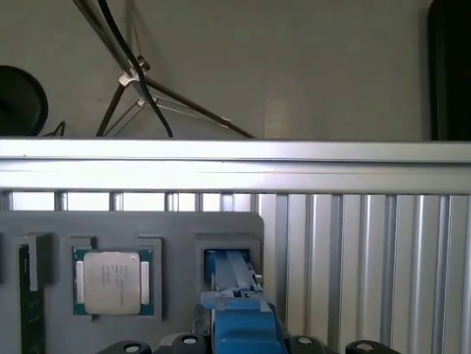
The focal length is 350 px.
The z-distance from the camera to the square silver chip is twenty-three centimetres.
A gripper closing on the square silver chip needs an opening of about four centimetres.
